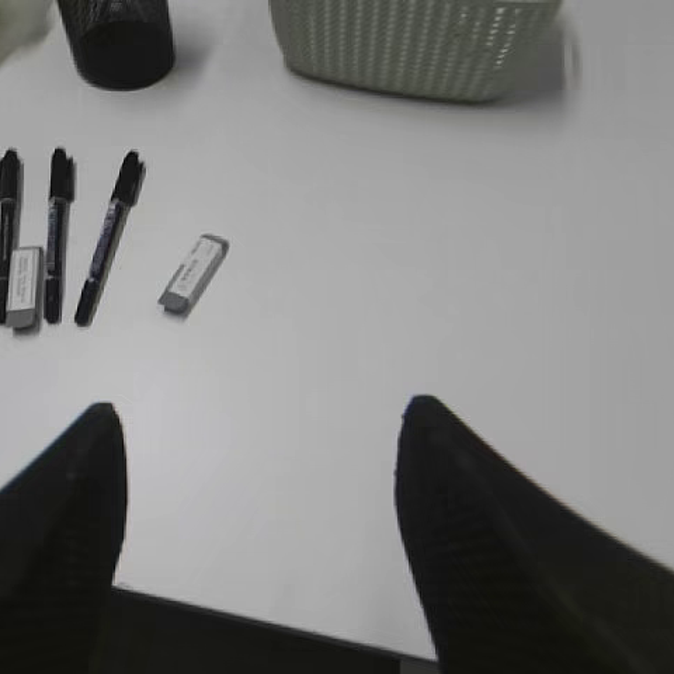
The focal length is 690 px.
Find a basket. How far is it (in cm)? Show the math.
Position in the image: (451, 49)
Edge pixels: (282, 50), (534, 50)
Apparent span = 534 − 282 = 252 px
Physical span ≈ 17.1 cm
Depth = focal length × physical span / apparent span = 690 × 17.1 / 252 = 46.8 cm
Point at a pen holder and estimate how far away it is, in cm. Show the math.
Position in the image: (120, 38)
Edge pixels: (70, 44), (173, 44)
Apparent span = 173 − 70 = 103 px
Physical span ≈ 7.2 cm
Depth = focal length × physical span / apparent span = 690 × 7.2 / 103 = 48.2 cm
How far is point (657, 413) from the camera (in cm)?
35.7
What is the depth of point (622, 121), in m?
0.482
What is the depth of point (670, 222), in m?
0.429
